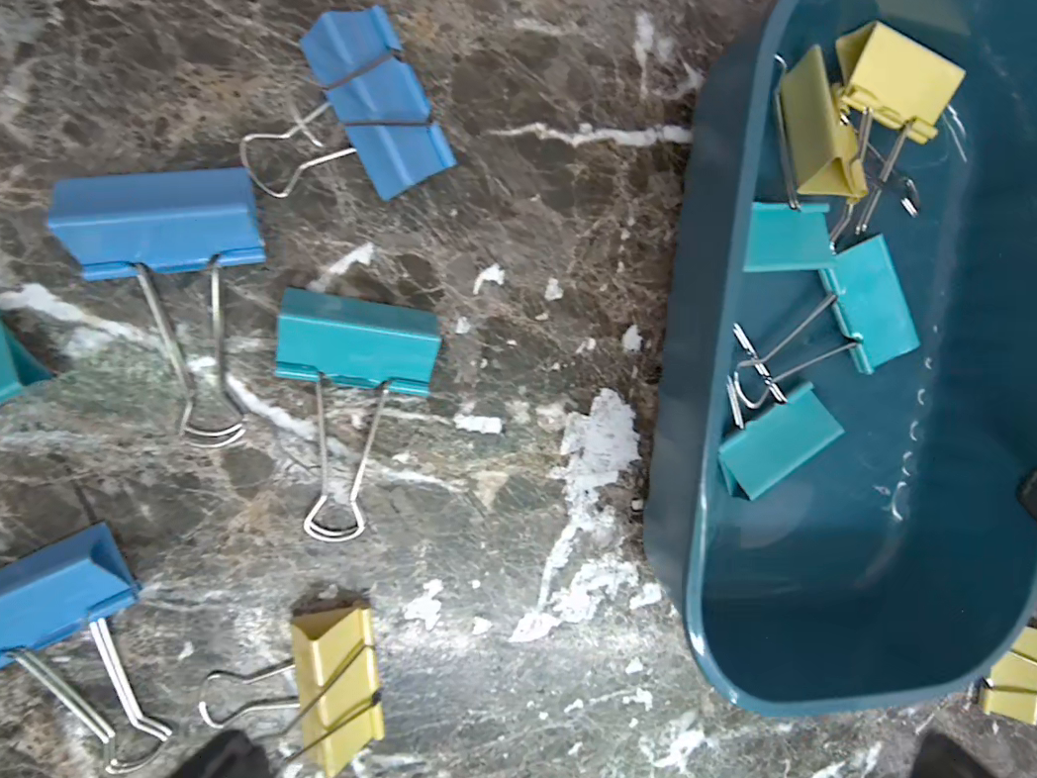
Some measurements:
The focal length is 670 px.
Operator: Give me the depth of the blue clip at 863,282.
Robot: 0.277 m
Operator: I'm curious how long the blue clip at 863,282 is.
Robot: 0.049 m
